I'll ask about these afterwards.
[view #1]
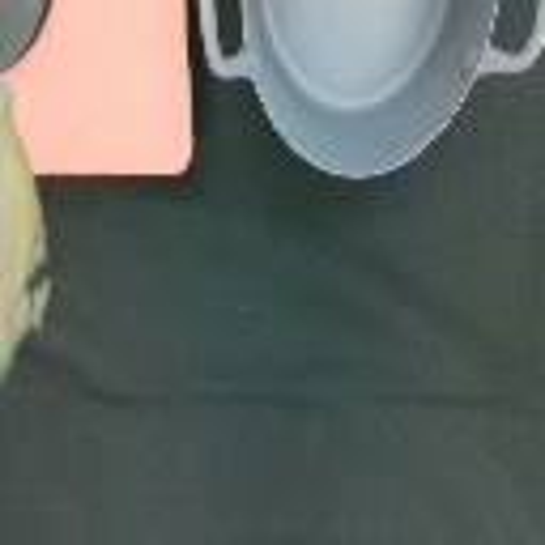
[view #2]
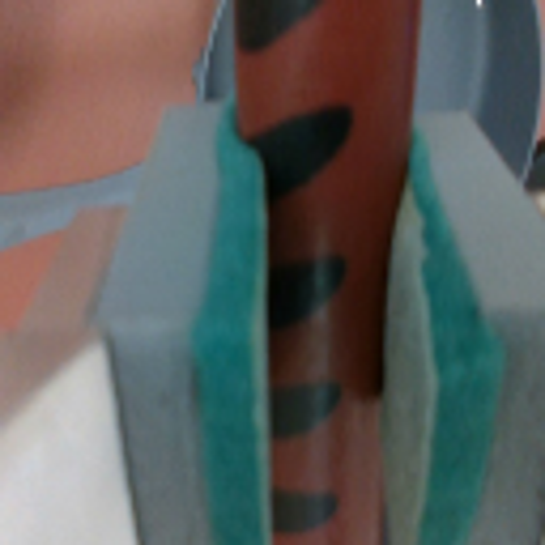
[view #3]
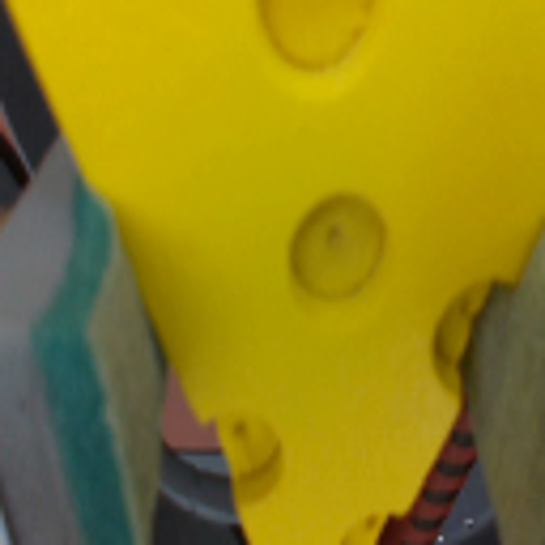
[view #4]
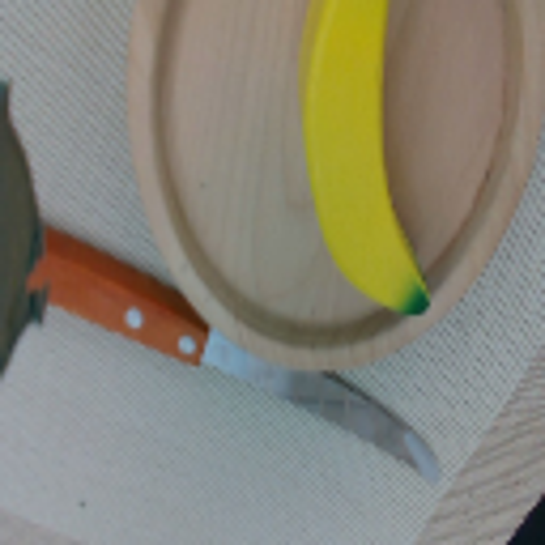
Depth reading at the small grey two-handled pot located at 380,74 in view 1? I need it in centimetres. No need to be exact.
28

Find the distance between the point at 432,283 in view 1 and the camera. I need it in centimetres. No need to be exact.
32

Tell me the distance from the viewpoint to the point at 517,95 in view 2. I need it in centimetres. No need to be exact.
25

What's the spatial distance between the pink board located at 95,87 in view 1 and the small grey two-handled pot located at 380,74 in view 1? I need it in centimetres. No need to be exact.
15

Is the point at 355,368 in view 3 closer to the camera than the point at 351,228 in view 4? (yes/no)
Yes

